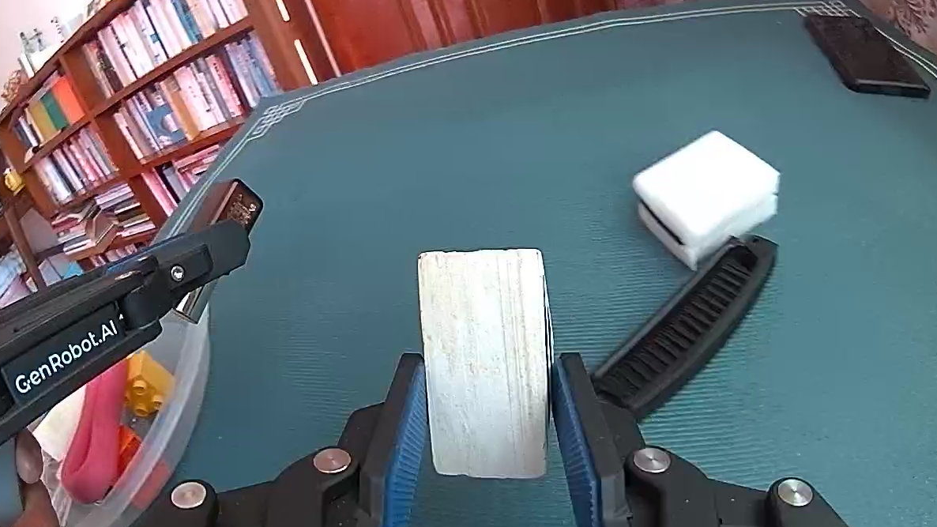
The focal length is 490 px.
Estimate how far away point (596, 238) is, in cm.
24.4
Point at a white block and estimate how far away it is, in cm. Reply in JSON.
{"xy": [483, 302], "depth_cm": 11.1}
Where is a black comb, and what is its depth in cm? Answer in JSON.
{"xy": [693, 323], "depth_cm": 17.9}
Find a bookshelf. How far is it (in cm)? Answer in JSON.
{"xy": [122, 106], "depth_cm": 121.1}
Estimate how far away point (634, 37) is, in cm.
42.4
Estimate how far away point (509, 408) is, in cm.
11.1
